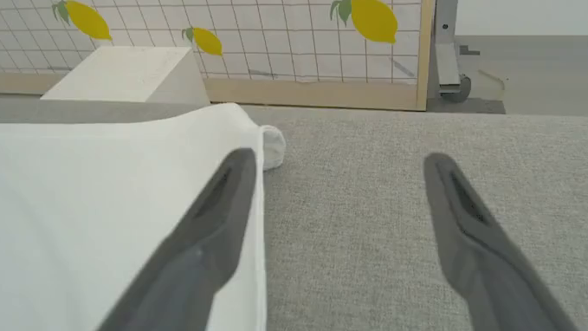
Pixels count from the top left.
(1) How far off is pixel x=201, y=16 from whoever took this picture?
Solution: 0.807m.
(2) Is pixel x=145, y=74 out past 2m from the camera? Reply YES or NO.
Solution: NO.
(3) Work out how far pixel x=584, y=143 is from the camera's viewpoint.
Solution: 0.250m.
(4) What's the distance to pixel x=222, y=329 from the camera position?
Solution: 0.188m.
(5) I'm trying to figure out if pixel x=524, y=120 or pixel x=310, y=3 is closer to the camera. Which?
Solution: Pixel x=524, y=120.
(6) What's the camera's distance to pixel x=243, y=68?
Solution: 0.873m.
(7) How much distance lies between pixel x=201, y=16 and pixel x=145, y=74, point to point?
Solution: 0.154m.
